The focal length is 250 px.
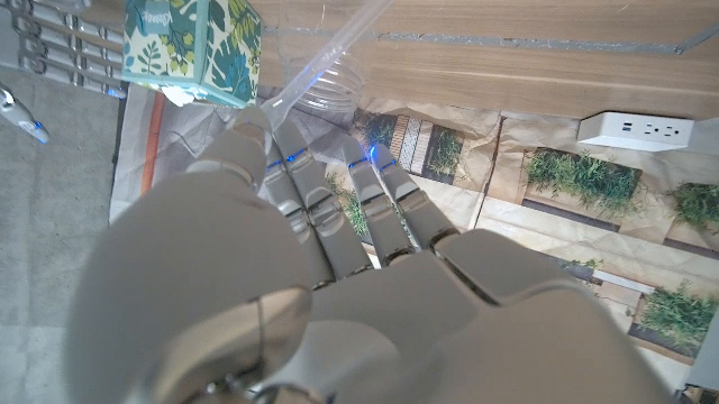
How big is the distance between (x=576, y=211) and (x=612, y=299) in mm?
187

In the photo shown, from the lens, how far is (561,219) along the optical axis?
0.550 metres

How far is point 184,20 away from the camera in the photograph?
28.0 centimetres

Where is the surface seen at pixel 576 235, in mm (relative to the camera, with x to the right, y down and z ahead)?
(488, 55, 549)

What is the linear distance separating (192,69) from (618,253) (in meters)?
0.823

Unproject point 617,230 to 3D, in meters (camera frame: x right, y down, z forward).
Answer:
(0.562, 0.045, 0.536)

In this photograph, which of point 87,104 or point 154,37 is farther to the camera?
point 87,104

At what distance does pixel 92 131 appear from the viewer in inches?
30.69

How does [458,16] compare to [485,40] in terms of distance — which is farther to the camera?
[485,40]

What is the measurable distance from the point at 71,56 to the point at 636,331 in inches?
43.19

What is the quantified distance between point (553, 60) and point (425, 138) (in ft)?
0.907

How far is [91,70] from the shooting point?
377 mm

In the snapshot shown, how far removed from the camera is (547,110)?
0.527 m

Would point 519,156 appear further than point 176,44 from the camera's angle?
Yes

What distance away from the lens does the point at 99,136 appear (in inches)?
31.35

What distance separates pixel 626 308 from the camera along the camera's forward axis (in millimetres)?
534

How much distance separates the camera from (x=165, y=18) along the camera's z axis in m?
0.282
